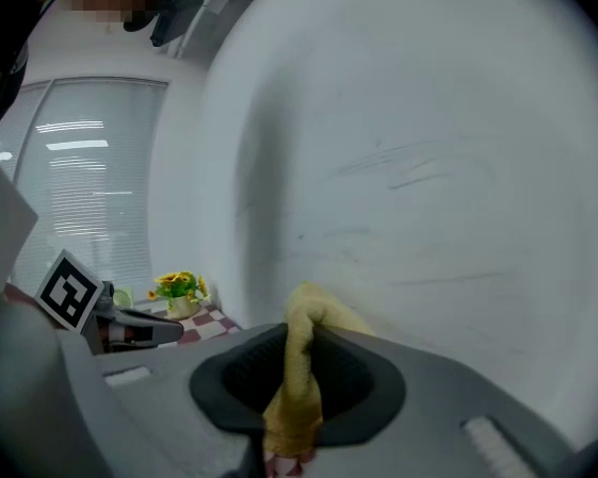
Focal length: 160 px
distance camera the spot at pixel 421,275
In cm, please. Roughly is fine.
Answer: Roughly 12 centimetres
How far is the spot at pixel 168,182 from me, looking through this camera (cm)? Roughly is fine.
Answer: Roughly 88 centimetres
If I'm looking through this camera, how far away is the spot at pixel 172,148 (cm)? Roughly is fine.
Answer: Roughly 88 centimetres
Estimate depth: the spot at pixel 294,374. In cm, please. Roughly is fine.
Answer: Roughly 9 centimetres
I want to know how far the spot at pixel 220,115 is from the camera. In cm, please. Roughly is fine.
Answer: Roughly 50 centimetres
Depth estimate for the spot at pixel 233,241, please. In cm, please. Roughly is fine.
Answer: Roughly 40 centimetres
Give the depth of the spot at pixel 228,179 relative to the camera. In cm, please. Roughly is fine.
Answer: Roughly 41 centimetres
